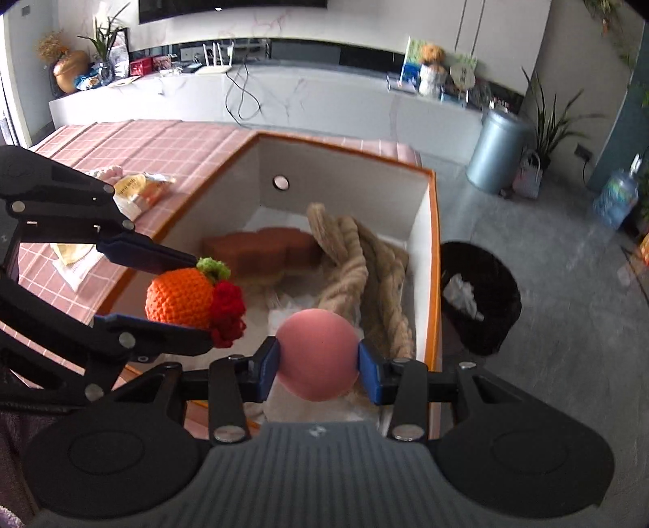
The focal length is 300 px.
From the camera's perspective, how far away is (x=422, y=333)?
0.700ft

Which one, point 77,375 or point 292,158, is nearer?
point 77,375

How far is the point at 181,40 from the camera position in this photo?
1315 mm

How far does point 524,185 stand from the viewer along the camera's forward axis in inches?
50.55

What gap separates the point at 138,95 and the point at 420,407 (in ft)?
6.795

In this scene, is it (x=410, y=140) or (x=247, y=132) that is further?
(x=410, y=140)

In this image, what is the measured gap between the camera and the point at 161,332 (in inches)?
4.56

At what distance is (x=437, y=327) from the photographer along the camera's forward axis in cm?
19.3

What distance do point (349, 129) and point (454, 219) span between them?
2.374 ft

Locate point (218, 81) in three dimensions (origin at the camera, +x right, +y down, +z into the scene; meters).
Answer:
(-0.538, -1.023, 1.307)

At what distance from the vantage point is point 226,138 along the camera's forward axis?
55.0 centimetres

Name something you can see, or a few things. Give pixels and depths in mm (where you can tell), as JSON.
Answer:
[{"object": "crocheted orange", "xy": [181, 299], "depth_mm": 131}, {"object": "brown block", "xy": [260, 248], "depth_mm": 258}, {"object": "black bin", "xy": [487, 301], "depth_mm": 666}, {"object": "thick beige rope", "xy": [357, 260]}, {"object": "white box", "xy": [424, 228]}, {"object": "pink ball", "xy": [319, 353], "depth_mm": 151}]

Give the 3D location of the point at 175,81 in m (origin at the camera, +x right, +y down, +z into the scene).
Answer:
(-0.816, -1.085, 1.312)

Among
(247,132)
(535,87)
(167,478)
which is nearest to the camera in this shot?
(167,478)

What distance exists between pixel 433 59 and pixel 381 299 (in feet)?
4.906

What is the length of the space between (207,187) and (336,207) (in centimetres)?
17.2

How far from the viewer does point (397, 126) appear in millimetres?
1367

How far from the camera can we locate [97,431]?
50 mm
